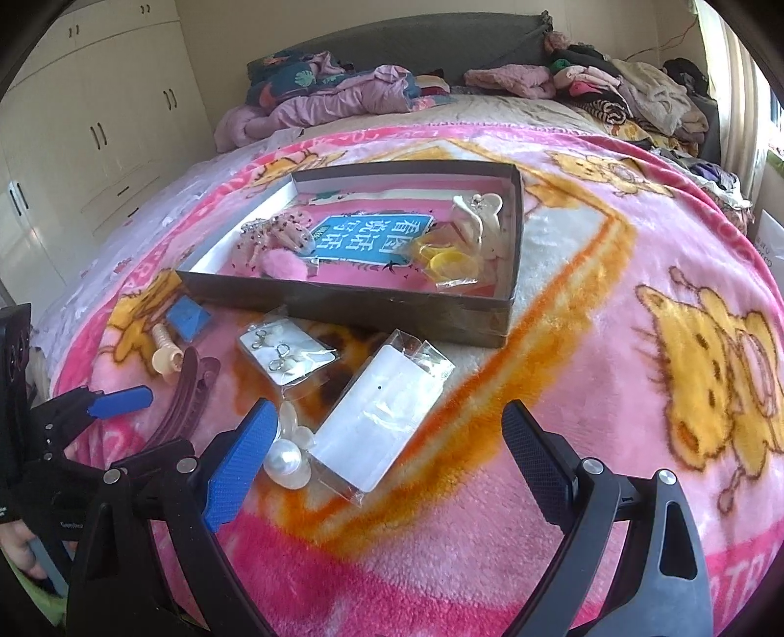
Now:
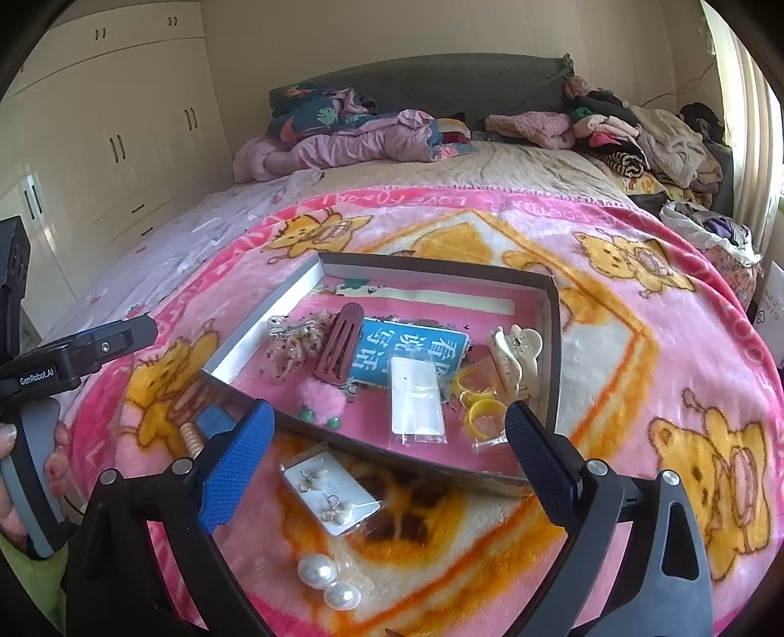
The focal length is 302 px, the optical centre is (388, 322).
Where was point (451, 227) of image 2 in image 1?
[422, 150]
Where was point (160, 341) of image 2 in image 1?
[144, 279]
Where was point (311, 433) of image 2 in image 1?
[272, 301]
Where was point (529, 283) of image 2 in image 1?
[493, 173]
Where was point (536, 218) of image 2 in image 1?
[508, 142]
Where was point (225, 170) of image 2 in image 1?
[207, 144]
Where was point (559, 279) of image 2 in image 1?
[526, 177]
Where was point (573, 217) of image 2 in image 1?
[546, 142]
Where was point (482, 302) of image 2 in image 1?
[448, 193]
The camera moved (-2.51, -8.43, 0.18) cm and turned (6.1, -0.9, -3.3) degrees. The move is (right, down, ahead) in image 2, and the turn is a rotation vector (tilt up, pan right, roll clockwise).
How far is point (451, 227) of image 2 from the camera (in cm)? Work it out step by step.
Match in image 1: (422, 150)
Lens distortion: too large to triangulate
Depth by eye: about 49.6 cm
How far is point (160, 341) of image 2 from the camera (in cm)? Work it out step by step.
Match in image 1: (144, 279)
Lens distortion: too large to triangulate
Depth by eye: about 37.6 cm
